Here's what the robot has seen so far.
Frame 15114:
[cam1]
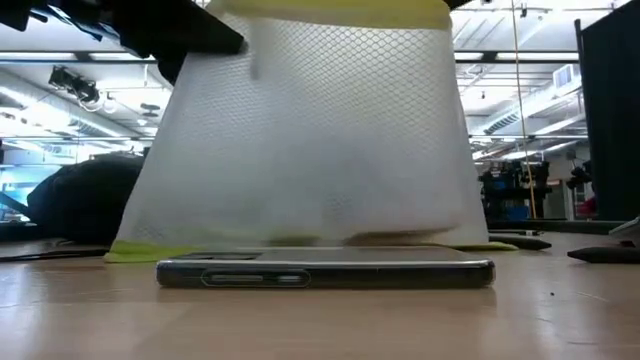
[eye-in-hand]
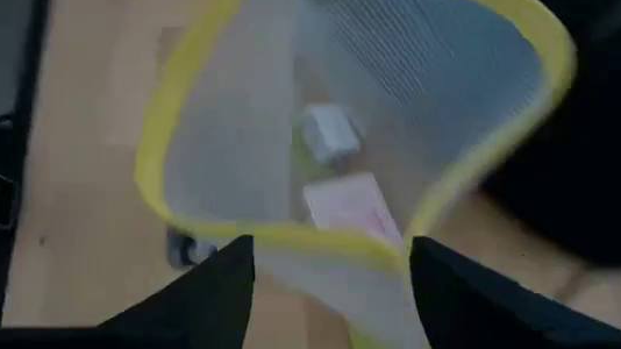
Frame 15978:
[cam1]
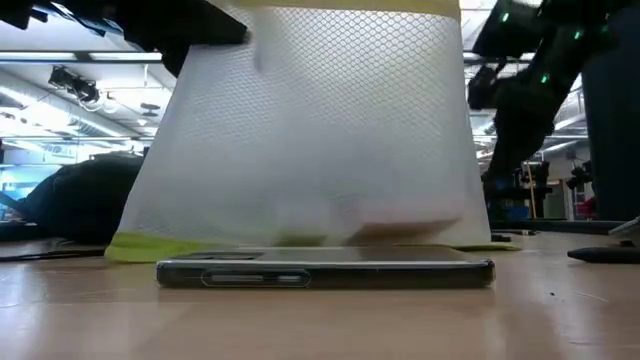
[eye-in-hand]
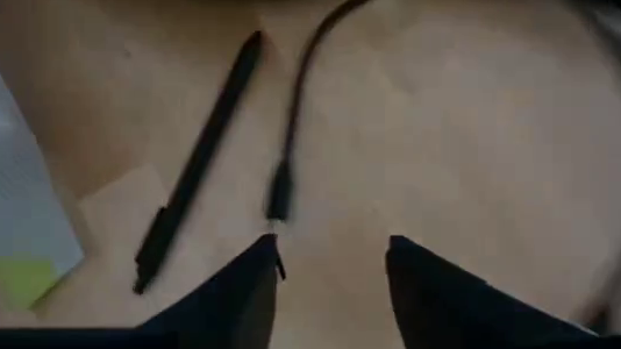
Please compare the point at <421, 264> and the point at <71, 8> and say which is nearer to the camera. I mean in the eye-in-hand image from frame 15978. The point at <421, 264>
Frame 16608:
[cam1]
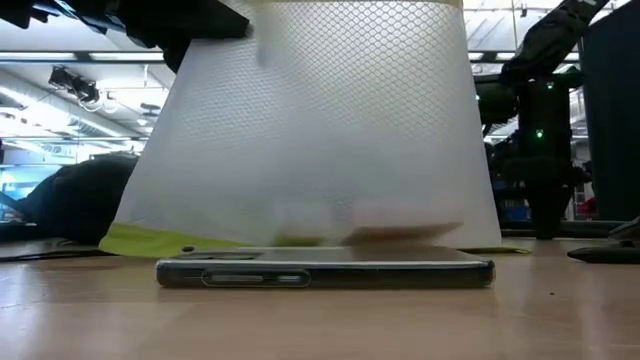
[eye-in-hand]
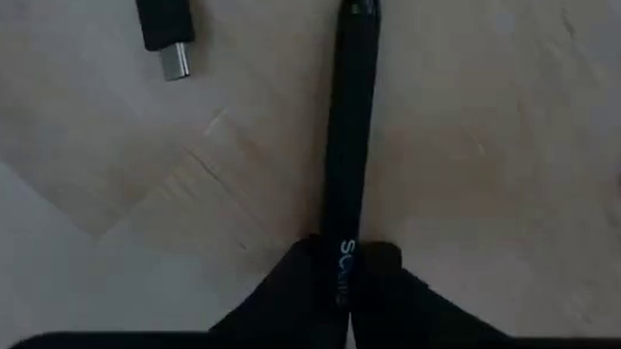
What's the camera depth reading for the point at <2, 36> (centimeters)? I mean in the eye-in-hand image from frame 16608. 7.7 cm
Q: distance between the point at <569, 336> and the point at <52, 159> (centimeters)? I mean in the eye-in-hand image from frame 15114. 40.2 cm
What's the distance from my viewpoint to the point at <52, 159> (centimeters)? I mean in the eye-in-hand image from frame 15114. 34.2 cm
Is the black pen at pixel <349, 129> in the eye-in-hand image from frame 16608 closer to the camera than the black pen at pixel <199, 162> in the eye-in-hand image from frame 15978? Yep
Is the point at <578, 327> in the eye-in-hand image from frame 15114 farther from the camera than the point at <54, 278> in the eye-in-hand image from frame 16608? Nope
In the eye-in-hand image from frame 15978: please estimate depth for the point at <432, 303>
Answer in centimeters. 7.7 cm
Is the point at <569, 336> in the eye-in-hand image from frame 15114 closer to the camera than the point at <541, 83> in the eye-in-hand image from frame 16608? Yep
